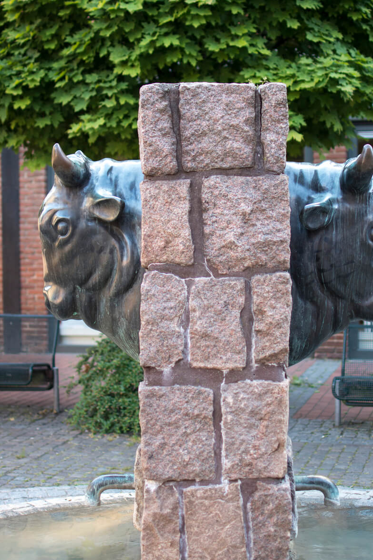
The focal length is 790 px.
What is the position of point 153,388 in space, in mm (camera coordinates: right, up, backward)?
(-121, -405, -2931)

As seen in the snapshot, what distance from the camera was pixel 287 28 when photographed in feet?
22.3

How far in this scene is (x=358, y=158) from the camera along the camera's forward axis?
10.2ft

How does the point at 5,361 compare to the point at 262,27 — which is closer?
the point at 262,27

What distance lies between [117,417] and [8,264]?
5.86m

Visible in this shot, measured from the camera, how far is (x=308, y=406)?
8.47 metres

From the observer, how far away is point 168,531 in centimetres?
297

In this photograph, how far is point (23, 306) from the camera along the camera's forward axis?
12.5 meters

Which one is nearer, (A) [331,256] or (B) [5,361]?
(A) [331,256]

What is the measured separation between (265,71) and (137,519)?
426 cm

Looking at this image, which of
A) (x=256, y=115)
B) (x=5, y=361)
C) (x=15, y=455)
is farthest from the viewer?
(x=5, y=361)

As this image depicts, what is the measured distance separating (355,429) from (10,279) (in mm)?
6848

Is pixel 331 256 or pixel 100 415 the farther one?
pixel 100 415

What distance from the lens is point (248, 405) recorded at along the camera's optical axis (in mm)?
2939

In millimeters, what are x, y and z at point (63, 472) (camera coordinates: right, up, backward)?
(-927, -1450, -5950)

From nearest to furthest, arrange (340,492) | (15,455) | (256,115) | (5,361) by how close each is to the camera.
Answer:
(256,115) < (340,492) < (15,455) < (5,361)

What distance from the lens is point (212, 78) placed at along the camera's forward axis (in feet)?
22.6

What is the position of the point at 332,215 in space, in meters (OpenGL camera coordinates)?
(0.61, 0.27, -3.25)

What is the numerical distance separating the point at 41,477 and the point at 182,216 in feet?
11.5

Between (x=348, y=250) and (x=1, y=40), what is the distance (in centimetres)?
486

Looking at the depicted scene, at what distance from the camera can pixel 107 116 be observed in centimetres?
665

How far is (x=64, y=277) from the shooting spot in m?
3.44

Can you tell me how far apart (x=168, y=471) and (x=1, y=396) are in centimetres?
677
